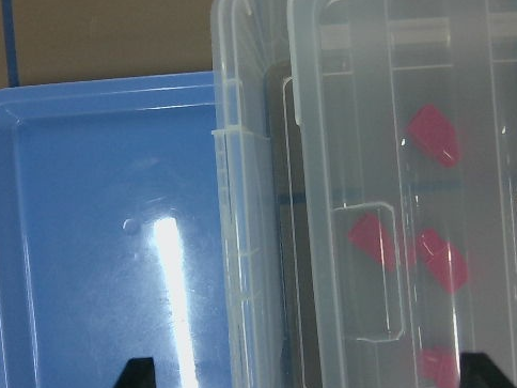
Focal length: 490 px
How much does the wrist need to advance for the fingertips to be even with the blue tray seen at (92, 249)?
Approx. 319 mm
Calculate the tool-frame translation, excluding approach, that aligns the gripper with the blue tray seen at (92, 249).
181 mm to the left / 37 mm down
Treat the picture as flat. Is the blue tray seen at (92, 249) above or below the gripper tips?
Above
